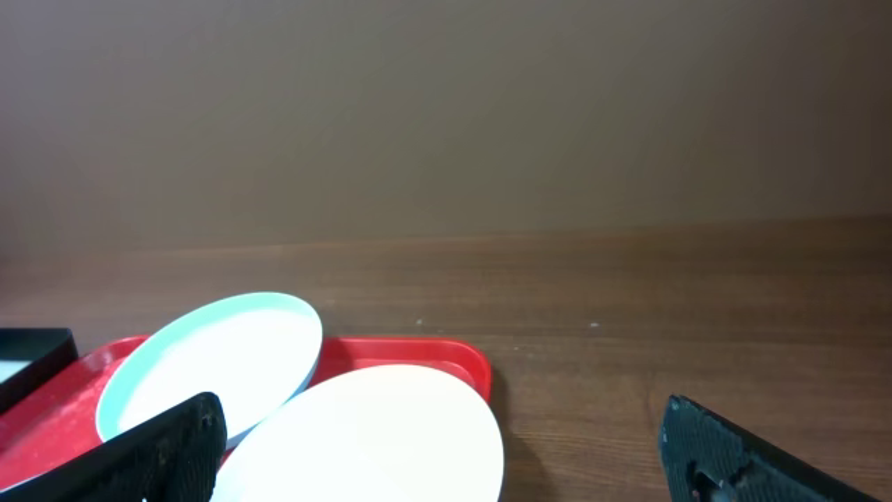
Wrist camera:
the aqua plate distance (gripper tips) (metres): 0.40
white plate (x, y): 377,439
